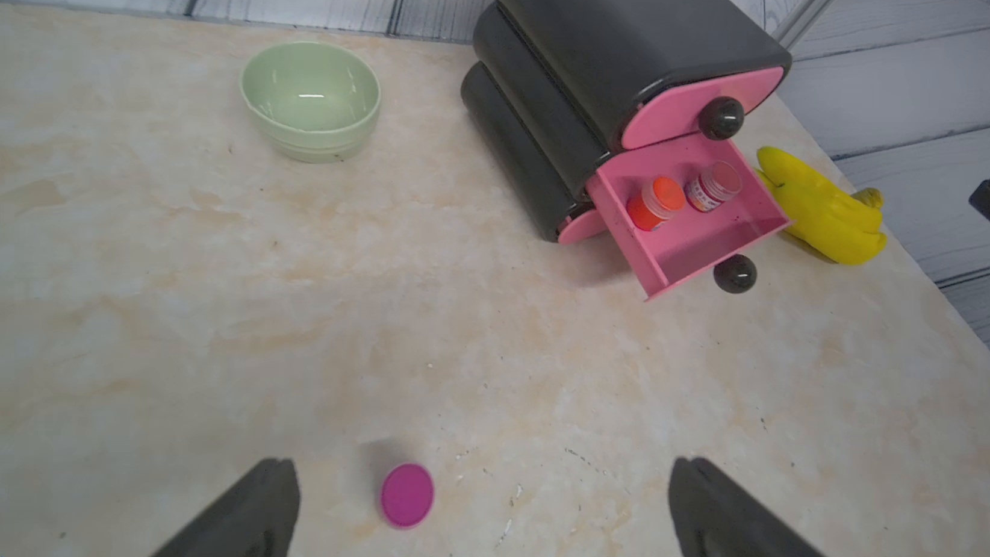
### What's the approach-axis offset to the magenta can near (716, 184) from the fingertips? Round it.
It's 10 inches.

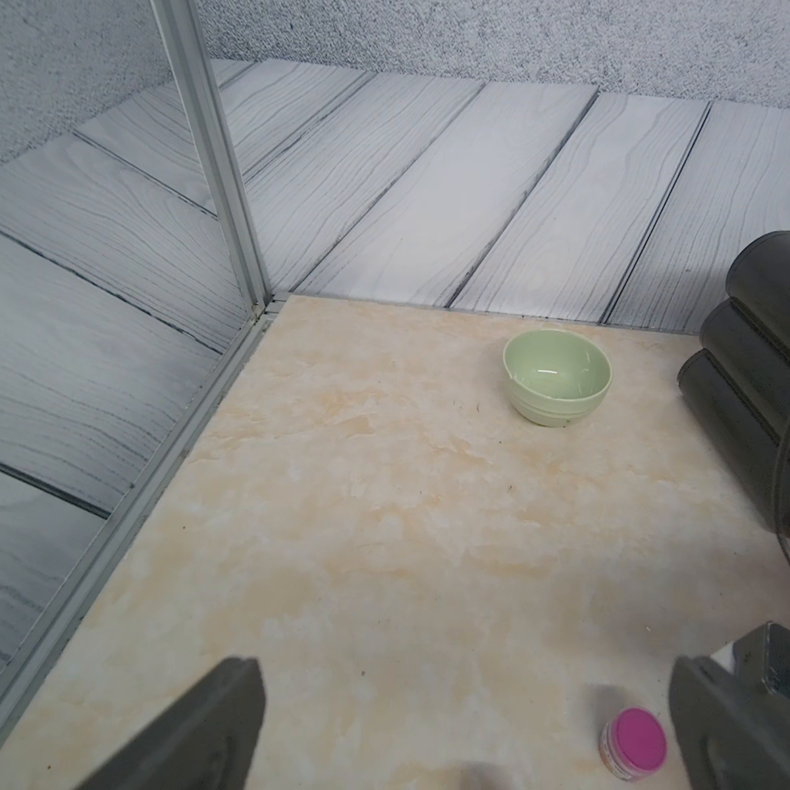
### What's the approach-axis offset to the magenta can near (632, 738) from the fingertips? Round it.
It's 4 inches.

